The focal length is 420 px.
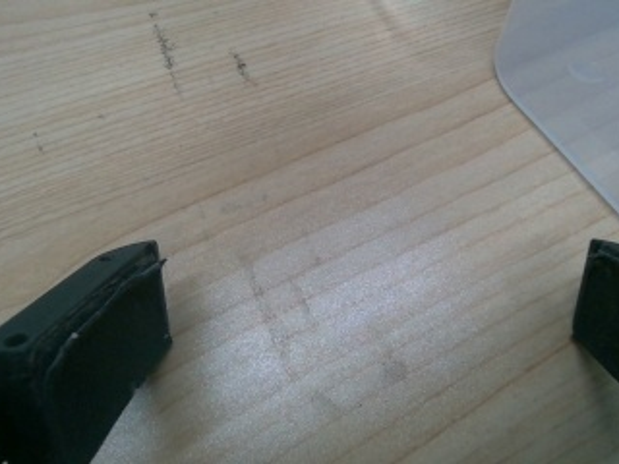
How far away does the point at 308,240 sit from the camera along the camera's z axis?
107 mm

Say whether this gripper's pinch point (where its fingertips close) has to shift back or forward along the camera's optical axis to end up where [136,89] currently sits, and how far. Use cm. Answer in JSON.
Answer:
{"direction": "forward", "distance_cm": 1.9}

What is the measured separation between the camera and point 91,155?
121mm

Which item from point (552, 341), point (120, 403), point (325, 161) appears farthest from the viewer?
point (325, 161)

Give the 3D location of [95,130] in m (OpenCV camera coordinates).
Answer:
(-0.063, -0.030, 0.124)

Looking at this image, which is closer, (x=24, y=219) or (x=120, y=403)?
(x=120, y=403)

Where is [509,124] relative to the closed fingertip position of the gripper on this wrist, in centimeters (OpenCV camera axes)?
(4.5, -3.8, 1.0)

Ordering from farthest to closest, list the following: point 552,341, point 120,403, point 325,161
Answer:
point 325,161 → point 552,341 → point 120,403

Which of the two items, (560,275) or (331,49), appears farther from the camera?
(331,49)

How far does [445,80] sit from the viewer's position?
13.0 centimetres

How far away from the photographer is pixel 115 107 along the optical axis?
0.420ft

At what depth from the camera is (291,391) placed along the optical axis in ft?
0.30

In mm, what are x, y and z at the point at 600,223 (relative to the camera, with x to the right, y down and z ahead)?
(77, -2, 108)

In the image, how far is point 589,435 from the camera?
0.09 m

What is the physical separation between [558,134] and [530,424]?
3.17 inches

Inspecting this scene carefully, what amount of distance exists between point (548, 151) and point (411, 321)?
0.07m

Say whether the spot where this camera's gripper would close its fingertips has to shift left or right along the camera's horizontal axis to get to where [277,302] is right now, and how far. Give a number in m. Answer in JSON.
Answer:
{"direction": "left", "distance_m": 0.022}

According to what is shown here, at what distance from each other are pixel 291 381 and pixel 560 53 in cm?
12.9

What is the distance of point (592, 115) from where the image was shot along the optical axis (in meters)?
0.12

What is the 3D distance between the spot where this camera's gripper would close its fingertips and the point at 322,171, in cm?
2.6

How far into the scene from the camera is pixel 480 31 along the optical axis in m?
0.14

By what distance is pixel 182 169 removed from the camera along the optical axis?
0.387 feet

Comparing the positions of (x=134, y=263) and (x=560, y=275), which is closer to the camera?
(x=134, y=263)

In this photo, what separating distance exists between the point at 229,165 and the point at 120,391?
66 millimetres

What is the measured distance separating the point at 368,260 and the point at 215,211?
0.04m

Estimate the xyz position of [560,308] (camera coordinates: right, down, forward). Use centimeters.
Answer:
(6.0, 1.8, 9.8)
